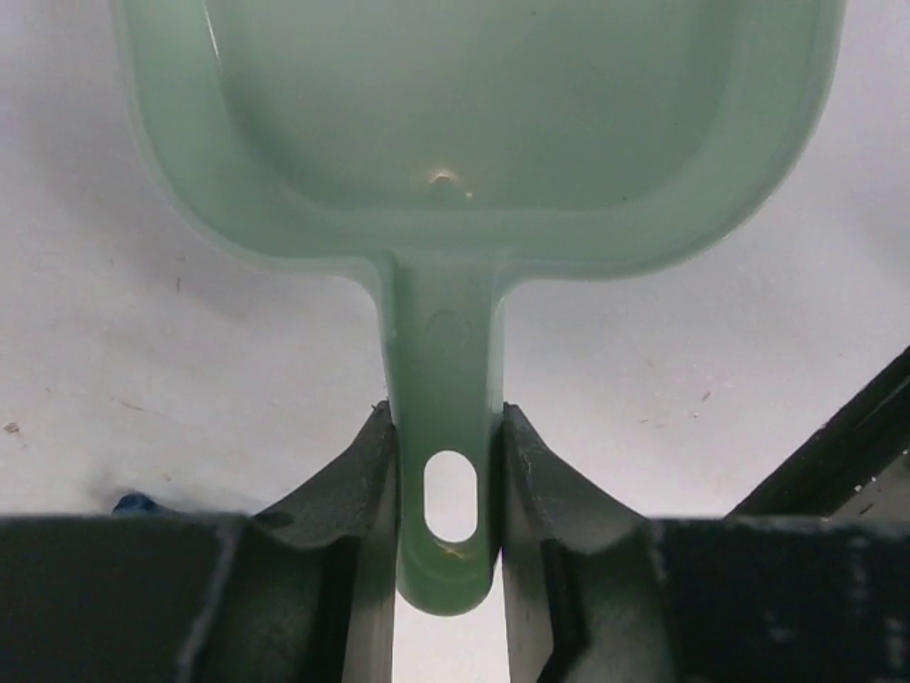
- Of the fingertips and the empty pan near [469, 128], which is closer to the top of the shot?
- The empty pan near [469, 128] is closer to the top edge than the fingertips.
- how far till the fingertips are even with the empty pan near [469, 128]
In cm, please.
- Something like 5.9 centimeters.
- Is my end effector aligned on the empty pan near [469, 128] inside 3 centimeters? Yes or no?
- no
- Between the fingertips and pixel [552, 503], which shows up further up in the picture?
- The fingertips are further up in the picture.
